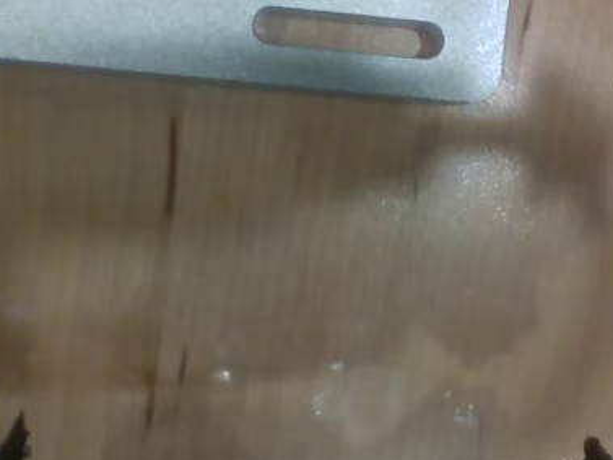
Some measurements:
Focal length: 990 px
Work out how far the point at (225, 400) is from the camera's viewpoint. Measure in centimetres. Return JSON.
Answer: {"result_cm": 16.9}
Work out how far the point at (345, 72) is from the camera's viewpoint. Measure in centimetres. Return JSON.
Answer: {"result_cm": 16.0}
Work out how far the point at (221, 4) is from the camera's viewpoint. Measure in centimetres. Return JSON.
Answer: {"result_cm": 15.7}
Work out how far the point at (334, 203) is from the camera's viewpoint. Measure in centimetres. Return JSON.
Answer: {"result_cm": 16.7}
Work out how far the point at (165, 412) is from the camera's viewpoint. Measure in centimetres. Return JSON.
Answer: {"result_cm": 16.8}
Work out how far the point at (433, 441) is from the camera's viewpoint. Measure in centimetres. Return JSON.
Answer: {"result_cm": 17.4}
